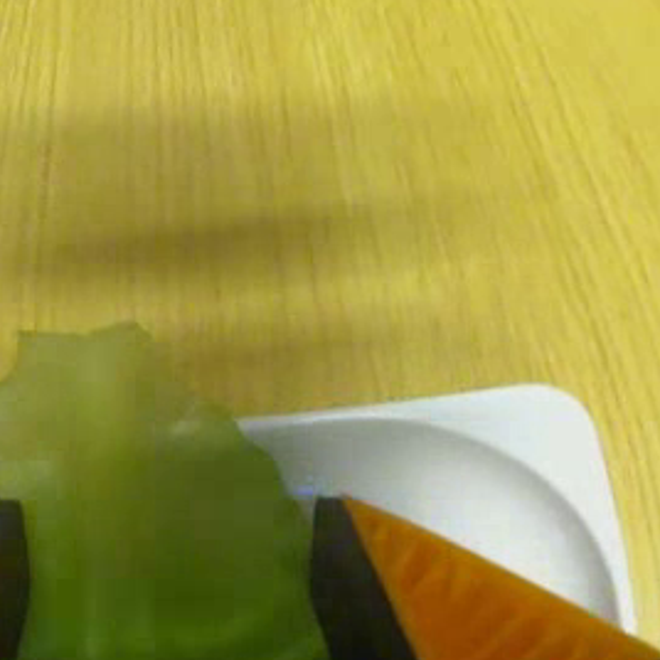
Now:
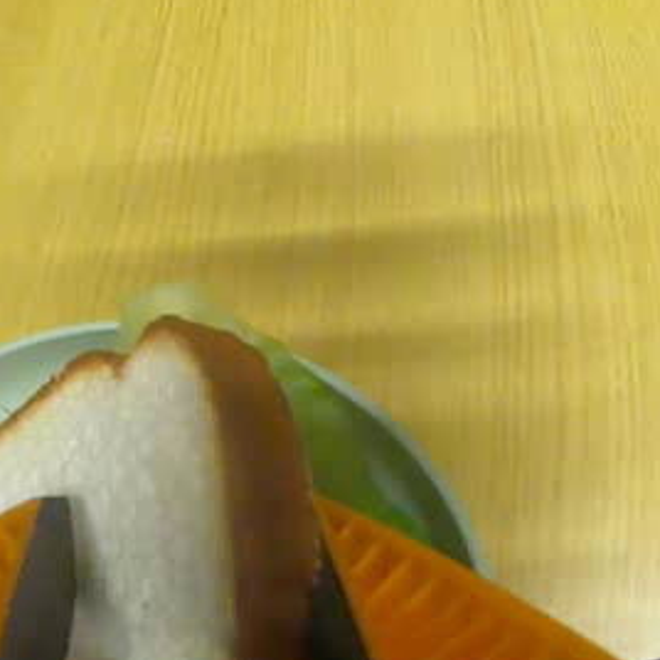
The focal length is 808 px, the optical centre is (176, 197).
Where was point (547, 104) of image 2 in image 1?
out of view
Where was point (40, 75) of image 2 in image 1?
out of view
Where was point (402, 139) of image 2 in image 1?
out of view
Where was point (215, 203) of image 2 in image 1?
out of view
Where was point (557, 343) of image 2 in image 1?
out of view
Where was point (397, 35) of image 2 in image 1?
out of view
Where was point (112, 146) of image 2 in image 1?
out of view
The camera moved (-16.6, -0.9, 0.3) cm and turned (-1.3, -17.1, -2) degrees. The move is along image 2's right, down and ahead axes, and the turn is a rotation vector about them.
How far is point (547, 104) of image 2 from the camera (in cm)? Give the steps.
In image 1: out of view, so can't triangulate
Depth ≈ 27.9 cm
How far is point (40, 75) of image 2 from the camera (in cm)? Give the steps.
In image 1: out of view, so can't triangulate
Depth ≈ 37.5 cm
